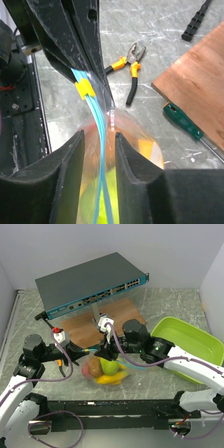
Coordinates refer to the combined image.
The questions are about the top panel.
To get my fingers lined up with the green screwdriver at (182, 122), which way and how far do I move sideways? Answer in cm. The TCP must translate sideways to align with the green screwdriver at (182, 122), by 14.5cm to the right.
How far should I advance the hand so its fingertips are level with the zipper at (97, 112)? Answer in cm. The forward distance from the fingertips along the gripper's axis to the zipper at (97, 112) is 2.3cm.
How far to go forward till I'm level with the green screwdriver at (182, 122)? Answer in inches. The approach-axis offset between the TCP and the green screwdriver at (182, 122) is 5.6in.
